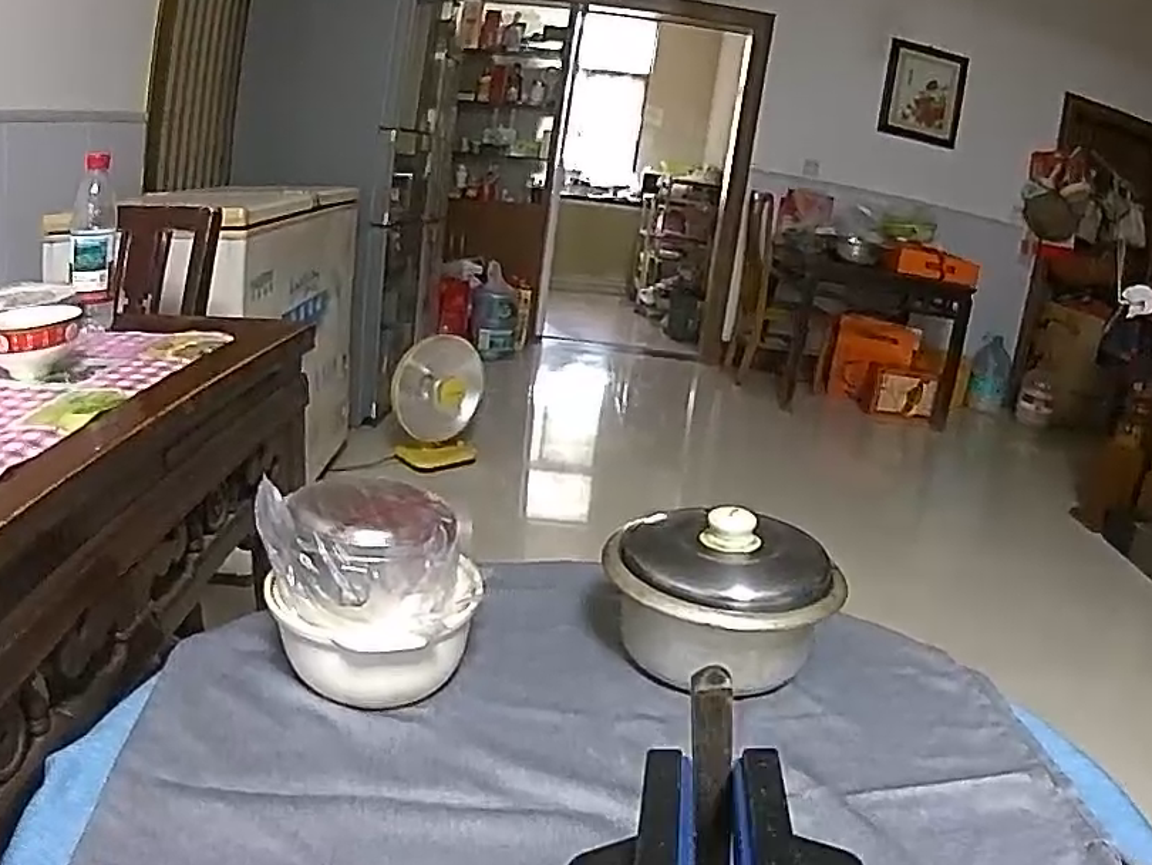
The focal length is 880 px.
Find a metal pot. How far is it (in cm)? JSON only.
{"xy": [734, 591], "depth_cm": 72.7}
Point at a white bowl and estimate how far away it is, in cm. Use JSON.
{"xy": [386, 675], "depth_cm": 64.1}
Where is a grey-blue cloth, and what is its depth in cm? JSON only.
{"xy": [268, 841], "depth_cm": 50.8}
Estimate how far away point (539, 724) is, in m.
0.685
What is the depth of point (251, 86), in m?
2.466
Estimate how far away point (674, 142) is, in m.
4.686
